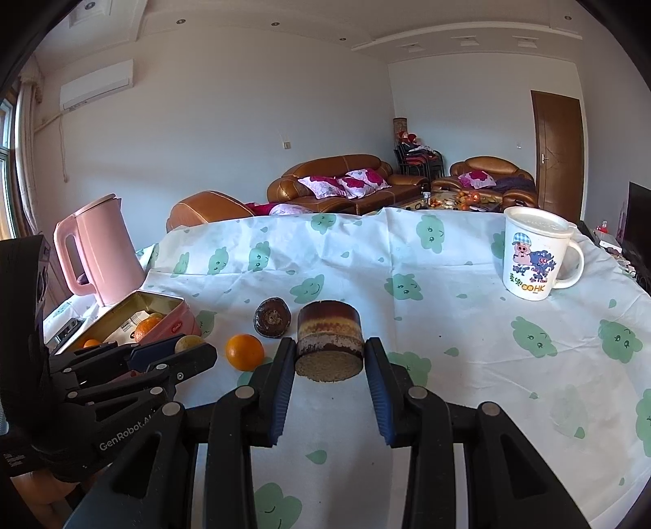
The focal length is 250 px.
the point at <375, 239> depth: 37.0cm.
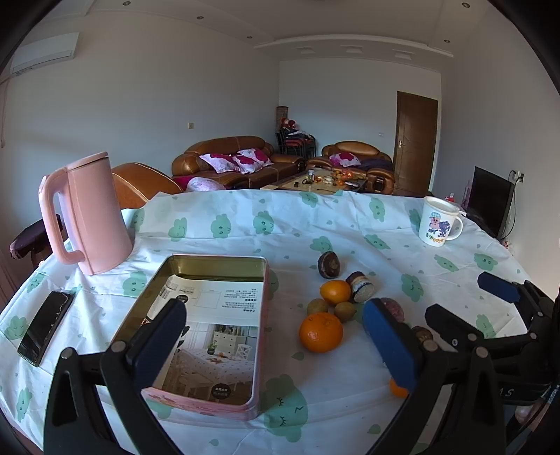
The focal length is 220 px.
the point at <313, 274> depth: 32.6cm.
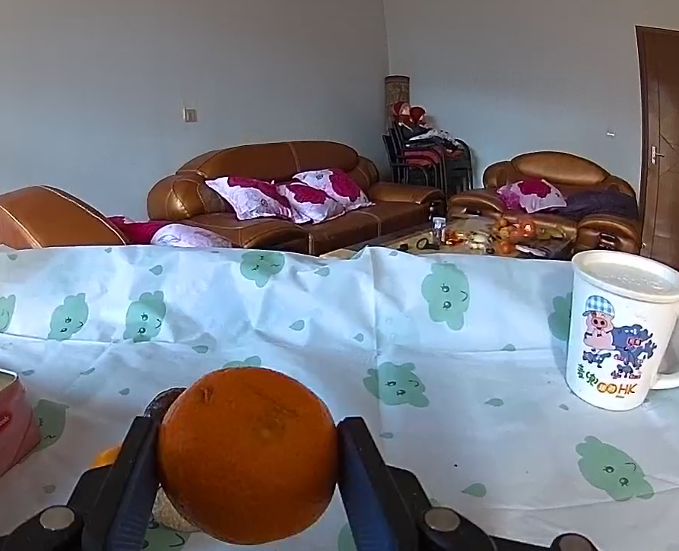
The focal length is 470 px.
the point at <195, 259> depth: 44.7cm.
